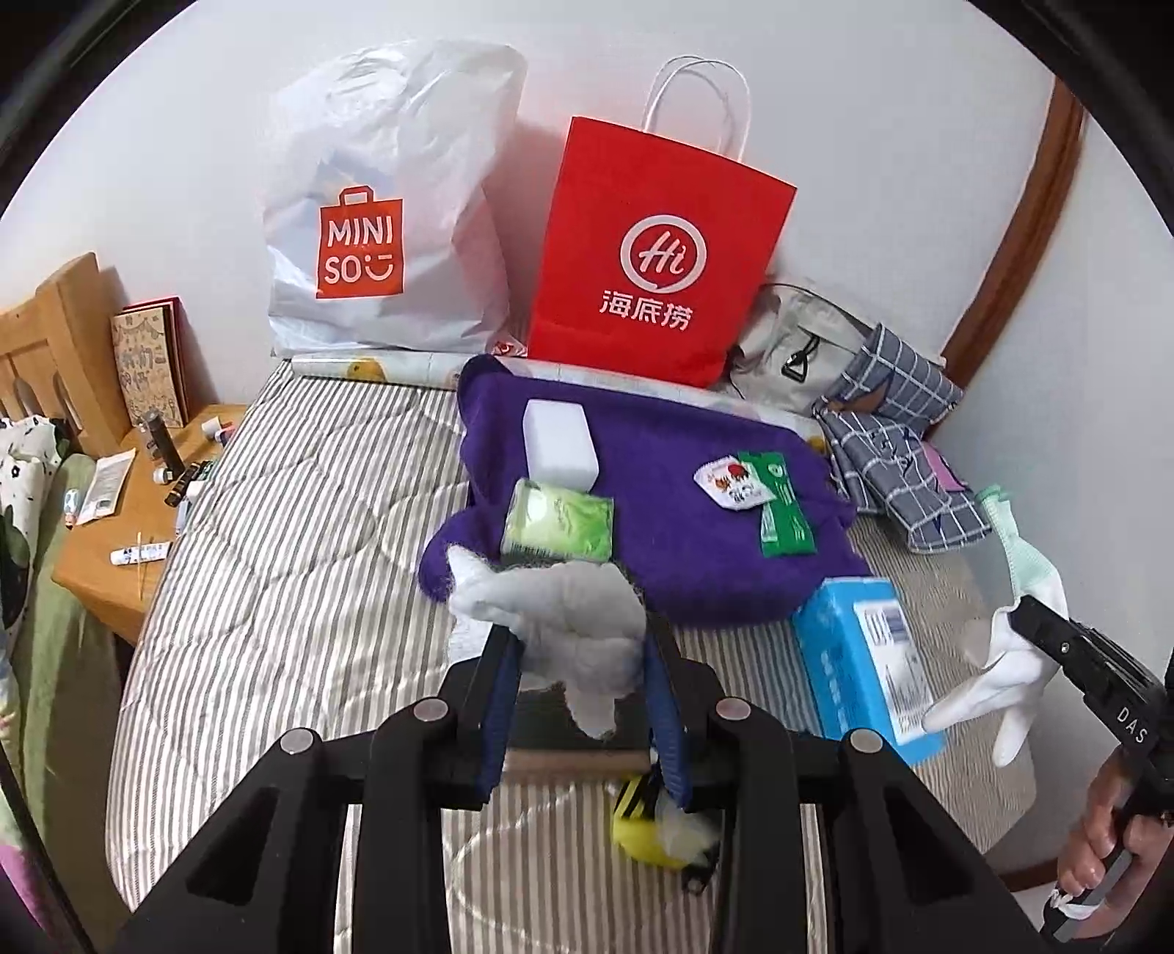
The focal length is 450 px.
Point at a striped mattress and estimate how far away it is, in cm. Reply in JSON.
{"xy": [294, 551], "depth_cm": 28.0}
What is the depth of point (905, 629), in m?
0.28
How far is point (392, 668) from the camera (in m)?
0.25
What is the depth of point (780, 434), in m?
0.45
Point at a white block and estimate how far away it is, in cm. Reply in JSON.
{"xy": [560, 441], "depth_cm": 35.6}
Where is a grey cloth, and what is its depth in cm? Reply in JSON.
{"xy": [566, 610], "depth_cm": 11.5}
